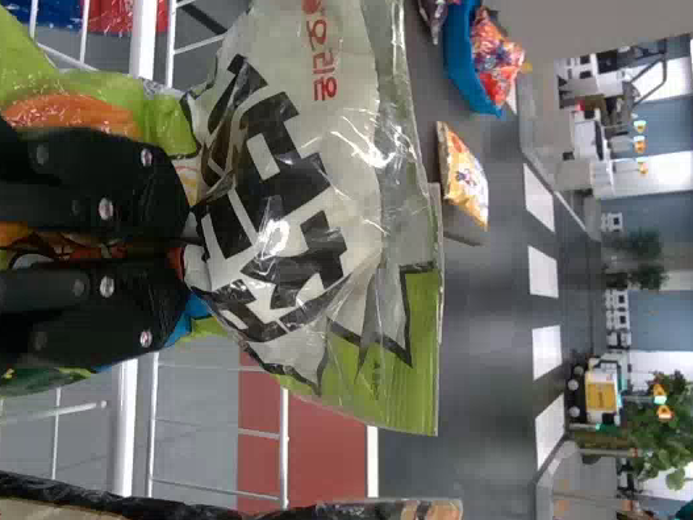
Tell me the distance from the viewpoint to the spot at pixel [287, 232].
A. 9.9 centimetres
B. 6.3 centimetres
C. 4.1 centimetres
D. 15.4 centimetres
D.

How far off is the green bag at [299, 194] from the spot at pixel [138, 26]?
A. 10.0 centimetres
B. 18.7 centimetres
B.

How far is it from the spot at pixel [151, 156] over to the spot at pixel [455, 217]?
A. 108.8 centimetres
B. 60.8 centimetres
A.

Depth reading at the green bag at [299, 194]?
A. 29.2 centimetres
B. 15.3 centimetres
B.

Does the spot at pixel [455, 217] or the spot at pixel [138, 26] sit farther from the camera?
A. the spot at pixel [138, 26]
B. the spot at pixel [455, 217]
B.

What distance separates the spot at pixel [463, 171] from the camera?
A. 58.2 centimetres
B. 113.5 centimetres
B.

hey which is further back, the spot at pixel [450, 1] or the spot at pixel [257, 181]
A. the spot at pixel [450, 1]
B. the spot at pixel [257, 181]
A.

